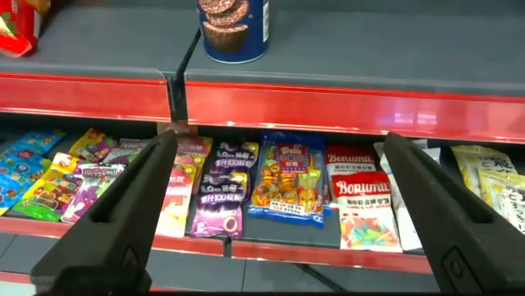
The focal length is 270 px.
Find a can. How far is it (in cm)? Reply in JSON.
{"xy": [234, 20], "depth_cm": 22.7}
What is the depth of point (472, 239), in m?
0.075
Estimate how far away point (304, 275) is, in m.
0.895
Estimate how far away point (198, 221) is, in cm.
58.0
